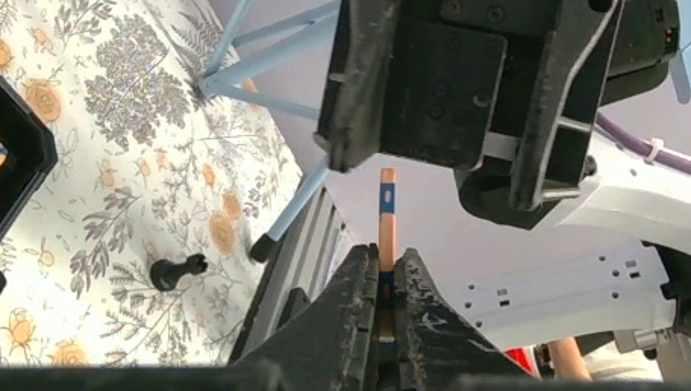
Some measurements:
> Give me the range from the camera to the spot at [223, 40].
61 cm
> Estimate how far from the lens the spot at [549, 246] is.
87 cm
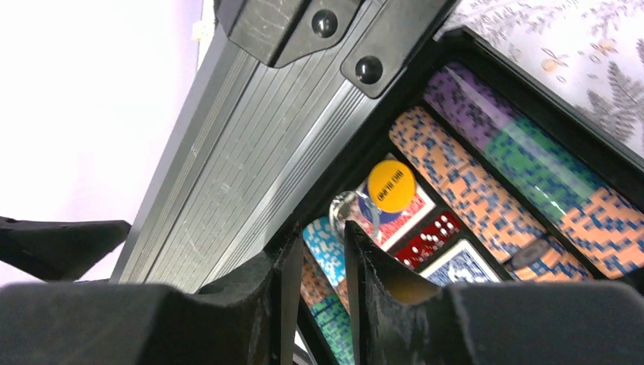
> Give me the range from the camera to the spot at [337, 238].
33 cm
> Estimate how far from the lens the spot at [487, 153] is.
23 cm
